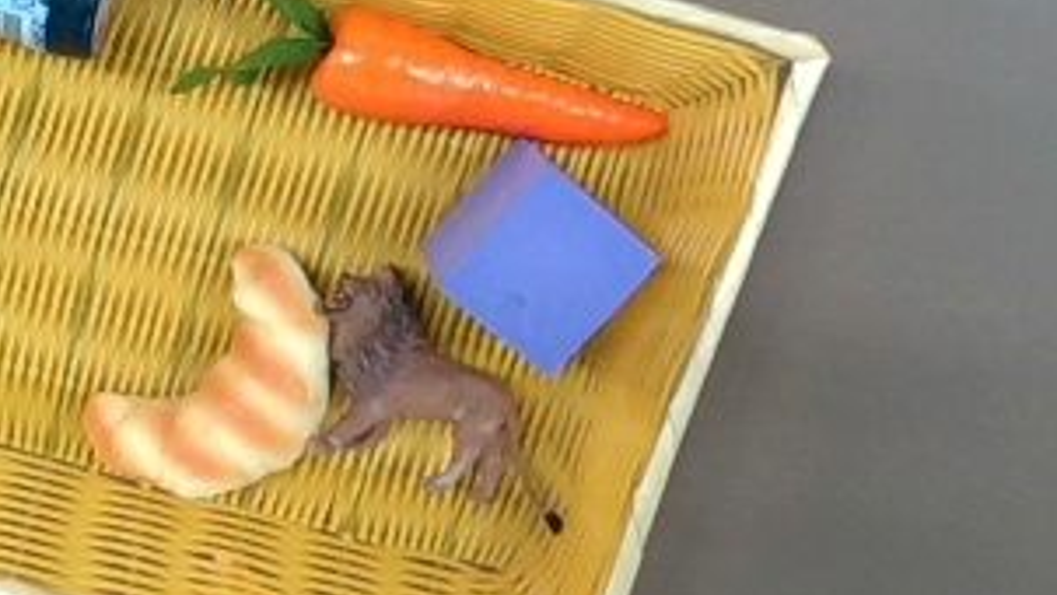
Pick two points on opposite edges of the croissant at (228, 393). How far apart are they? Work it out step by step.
Physical size ≈ 10.2 cm
Endpoints: (143, 479), (316, 306)
Size in the image = √((316 − 143)² + (479 − 306)²) = 245 px
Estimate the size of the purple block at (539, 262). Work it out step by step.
Physical size ≈ 7.1 cm
Endpoints: (468, 197), (604, 322)
Size in the image = √((604 − 468)² + (322 − 197)²) = 185 px
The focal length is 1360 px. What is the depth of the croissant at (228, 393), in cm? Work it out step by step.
Depth = focal length × physical size / size in the image = 1360 × 10.2 / 245 = 56.6 cm
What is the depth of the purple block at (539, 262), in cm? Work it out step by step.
Depth = focal length × physical size / size in the image = 1360 × 7.1 / 185 = 52.2 cm
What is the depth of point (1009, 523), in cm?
58.7
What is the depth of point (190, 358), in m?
0.572
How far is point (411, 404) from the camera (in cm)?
54.9
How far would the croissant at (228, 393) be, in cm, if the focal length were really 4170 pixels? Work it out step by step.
Depth = focal length × physical size / size in the image = 4170 × 10.2 / 245 = 173.6 cm
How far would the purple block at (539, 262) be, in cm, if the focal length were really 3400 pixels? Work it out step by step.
Depth = focal length × physical size / size in the image = 3400 × 7.1 / 185 = 130.5 cm
